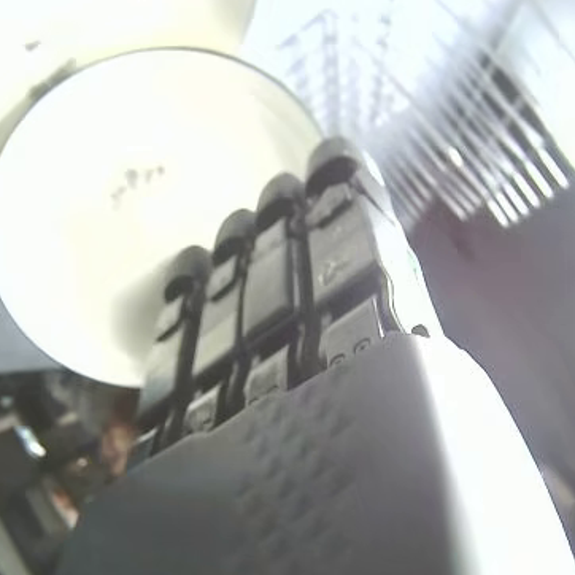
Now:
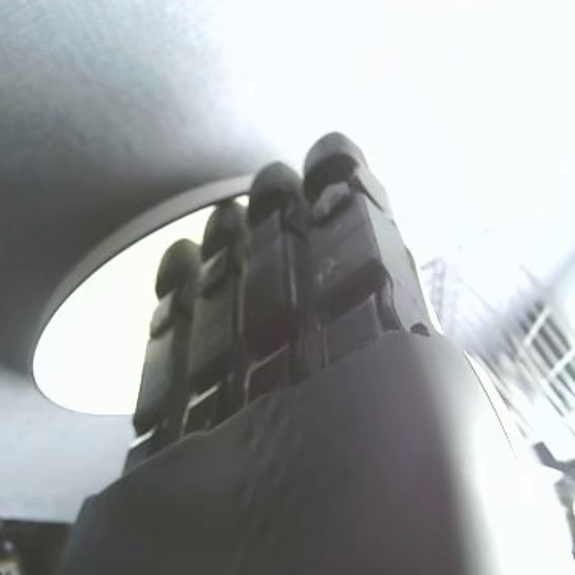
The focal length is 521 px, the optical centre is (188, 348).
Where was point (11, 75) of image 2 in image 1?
out of view
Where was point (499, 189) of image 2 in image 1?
out of view
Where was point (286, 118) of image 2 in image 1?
out of view
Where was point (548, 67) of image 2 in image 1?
out of view
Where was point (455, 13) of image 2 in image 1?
out of view
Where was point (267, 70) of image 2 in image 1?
out of view
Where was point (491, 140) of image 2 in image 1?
out of view
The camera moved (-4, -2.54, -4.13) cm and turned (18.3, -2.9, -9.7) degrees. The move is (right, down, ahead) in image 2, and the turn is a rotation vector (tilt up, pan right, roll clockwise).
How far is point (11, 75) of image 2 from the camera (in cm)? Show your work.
Match in image 1: out of view, so can't triangulate
Depth ≈ 14.8 cm
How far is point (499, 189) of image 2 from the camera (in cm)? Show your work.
Match in image 1: out of view, so can't triangulate
Depth ≈ 34.1 cm
